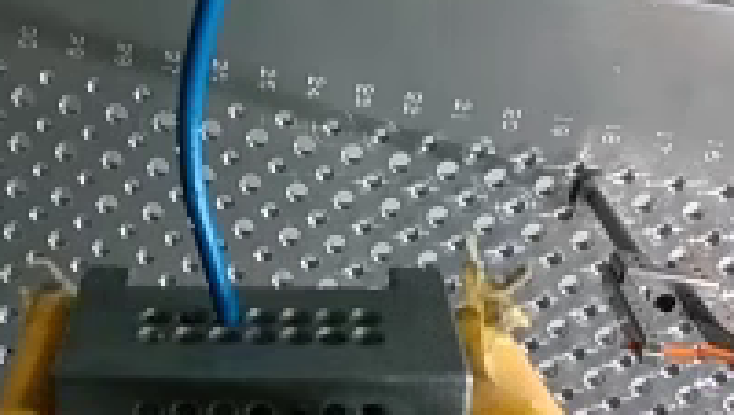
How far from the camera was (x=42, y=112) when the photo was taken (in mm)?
455

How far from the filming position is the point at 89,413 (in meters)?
0.108

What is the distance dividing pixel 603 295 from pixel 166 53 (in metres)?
0.208

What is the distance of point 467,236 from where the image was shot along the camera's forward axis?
1.539ft

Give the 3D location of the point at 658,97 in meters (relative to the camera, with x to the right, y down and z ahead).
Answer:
(0.114, -0.043, 0.452)

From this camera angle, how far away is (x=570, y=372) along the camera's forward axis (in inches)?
19.95

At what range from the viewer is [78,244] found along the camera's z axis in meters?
0.470

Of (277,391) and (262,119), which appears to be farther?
(262,119)

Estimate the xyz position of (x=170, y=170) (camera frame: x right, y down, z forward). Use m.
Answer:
(-0.083, -0.016, 0.462)

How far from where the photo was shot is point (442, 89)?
45.1cm

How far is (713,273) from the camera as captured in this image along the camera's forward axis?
0.472 m

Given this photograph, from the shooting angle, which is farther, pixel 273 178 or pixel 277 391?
pixel 273 178

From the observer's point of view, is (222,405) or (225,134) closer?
(222,405)

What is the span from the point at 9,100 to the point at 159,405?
37.5cm

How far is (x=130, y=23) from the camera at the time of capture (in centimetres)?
44.5

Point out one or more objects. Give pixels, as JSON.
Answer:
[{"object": "black rectangular connector", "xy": [255, 354]}]

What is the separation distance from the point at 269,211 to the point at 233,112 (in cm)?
4.5

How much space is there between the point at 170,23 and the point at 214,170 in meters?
0.063
